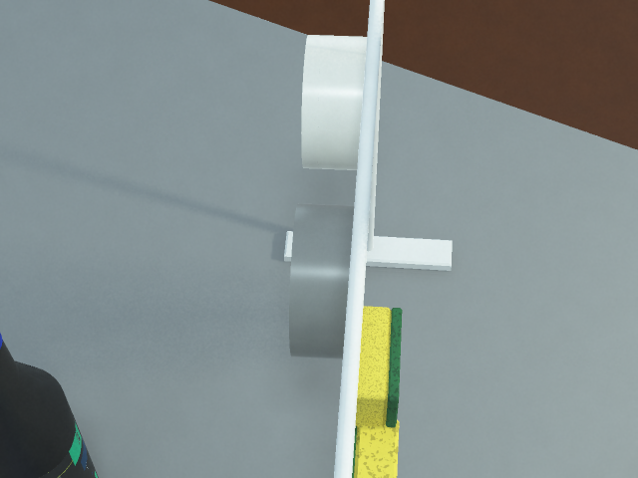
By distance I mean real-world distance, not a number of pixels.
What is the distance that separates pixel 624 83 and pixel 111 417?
1591mm

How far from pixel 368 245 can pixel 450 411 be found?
180 mm

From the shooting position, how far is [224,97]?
126.3 centimetres

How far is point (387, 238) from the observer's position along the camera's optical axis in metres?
1.140

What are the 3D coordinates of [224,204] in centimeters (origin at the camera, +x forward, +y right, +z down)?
(118.1, -9.4, -3.4)

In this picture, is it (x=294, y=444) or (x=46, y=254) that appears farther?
(x=46, y=254)

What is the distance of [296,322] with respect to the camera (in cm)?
80.4

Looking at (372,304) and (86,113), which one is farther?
(86,113)

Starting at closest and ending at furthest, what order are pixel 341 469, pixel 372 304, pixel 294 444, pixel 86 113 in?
pixel 341 469
pixel 294 444
pixel 372 304
pixel 86 113

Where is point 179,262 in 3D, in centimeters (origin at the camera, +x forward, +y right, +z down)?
(114.2, -13.4, 2.3)

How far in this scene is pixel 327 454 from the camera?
3.363 ft

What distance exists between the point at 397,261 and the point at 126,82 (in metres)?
0.373

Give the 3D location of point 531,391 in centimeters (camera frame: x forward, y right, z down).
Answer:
(105.8, 19.0, 13.7)

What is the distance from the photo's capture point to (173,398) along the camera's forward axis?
1.058 m

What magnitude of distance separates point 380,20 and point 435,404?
1.310 feet

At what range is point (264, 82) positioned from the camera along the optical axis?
1.275m

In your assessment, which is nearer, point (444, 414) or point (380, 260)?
point (444, 414)

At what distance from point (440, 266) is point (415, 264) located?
2.4cm

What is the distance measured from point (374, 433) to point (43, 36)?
806 millimetres

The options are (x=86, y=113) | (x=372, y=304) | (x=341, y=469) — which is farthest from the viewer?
(x=86, y=113)

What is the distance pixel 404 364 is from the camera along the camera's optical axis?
1075 mm

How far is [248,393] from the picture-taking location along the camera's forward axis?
41.72 inches

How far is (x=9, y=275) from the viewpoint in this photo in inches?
44.70
